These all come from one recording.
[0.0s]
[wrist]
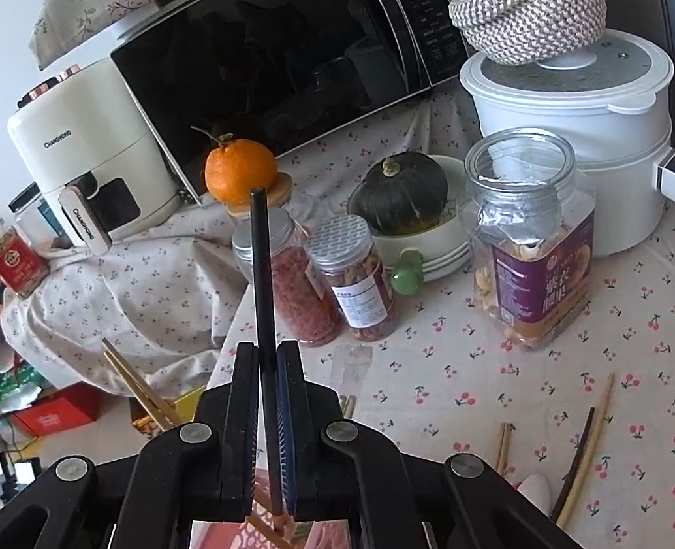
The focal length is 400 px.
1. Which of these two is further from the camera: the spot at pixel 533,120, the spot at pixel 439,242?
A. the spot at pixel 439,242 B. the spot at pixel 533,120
A
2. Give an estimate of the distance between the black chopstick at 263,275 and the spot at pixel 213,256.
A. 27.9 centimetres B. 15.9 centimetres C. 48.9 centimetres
C
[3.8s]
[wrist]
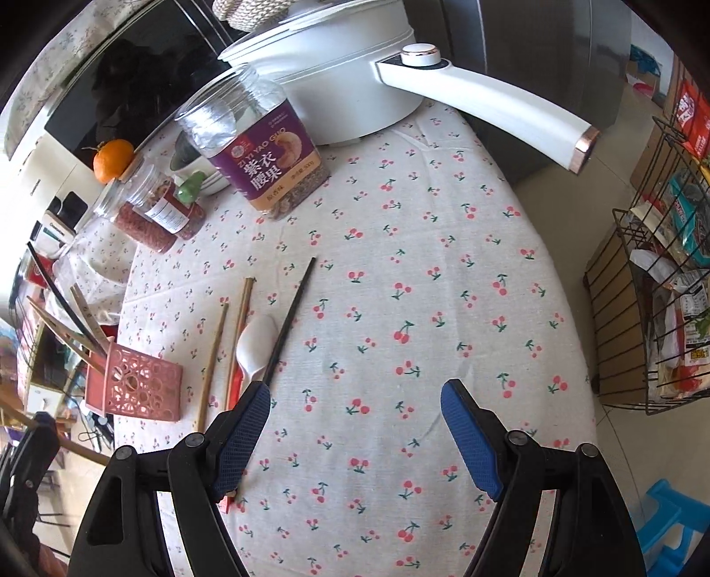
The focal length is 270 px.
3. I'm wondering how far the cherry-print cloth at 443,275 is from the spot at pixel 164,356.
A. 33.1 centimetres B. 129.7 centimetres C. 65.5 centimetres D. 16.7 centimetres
A
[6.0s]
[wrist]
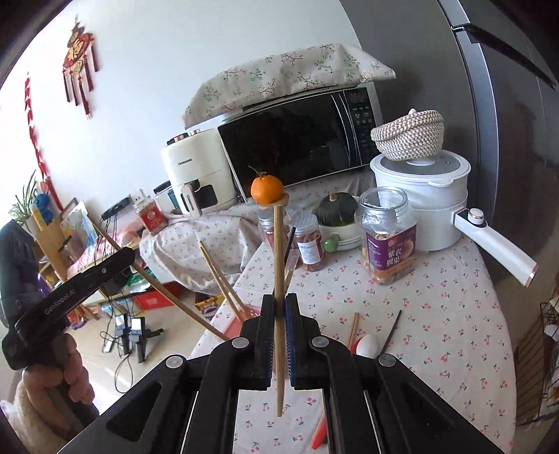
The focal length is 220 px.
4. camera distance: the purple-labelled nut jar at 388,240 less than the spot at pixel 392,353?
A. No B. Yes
A
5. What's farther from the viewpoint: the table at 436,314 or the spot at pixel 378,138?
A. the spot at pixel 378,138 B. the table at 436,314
A
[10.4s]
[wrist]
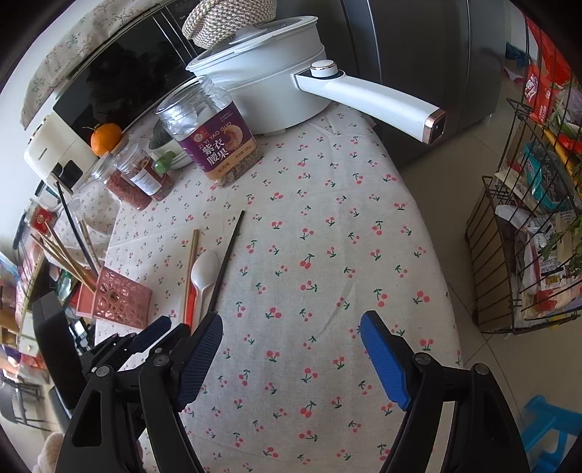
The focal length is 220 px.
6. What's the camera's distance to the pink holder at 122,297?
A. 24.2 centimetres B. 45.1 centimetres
A
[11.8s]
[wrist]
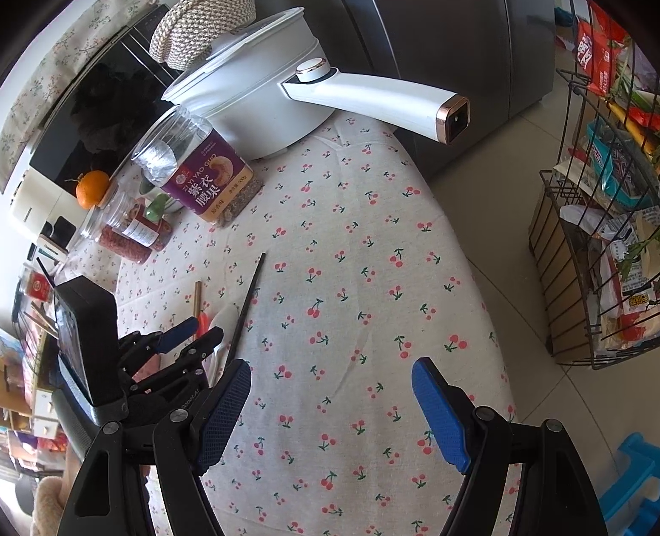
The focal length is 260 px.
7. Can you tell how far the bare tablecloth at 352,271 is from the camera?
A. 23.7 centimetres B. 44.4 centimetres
A
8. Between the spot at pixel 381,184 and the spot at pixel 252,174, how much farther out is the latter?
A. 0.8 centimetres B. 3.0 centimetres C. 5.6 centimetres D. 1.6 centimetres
C
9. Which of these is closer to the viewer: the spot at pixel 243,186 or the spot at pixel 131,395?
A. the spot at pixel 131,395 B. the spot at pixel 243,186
A
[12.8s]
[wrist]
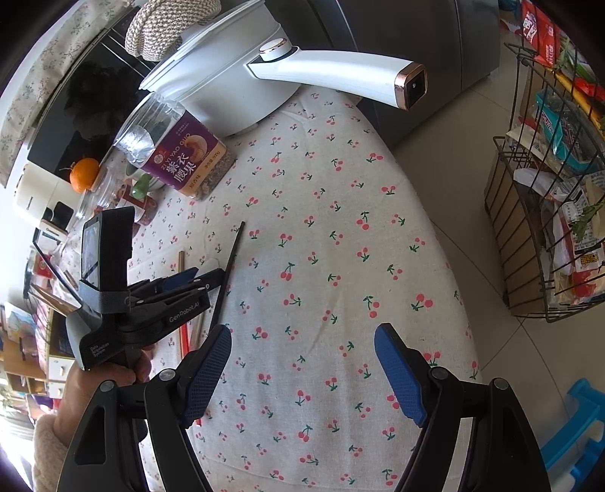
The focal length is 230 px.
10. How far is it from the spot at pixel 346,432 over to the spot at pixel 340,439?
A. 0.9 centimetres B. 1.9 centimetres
A
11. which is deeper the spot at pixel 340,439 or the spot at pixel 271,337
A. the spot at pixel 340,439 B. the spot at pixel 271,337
B
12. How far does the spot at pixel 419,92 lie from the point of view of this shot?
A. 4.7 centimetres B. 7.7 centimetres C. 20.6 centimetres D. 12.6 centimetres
D
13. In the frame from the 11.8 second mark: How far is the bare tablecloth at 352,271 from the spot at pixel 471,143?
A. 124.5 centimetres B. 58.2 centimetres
B
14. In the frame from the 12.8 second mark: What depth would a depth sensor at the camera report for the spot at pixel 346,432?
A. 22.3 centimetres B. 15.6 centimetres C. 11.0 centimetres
B
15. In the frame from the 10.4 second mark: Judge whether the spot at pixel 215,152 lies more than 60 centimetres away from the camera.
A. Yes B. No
B
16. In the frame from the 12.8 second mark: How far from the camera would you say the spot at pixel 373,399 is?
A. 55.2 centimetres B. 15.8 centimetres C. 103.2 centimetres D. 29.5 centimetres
B
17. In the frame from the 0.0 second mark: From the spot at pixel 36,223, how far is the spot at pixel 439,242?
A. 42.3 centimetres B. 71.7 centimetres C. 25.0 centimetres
B
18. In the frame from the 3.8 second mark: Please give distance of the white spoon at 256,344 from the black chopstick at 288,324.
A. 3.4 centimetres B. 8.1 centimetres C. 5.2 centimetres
A
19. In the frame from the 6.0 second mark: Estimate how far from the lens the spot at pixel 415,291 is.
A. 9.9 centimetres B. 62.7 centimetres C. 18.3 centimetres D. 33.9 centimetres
D
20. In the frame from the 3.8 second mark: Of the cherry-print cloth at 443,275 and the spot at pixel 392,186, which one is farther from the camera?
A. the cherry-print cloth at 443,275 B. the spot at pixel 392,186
B
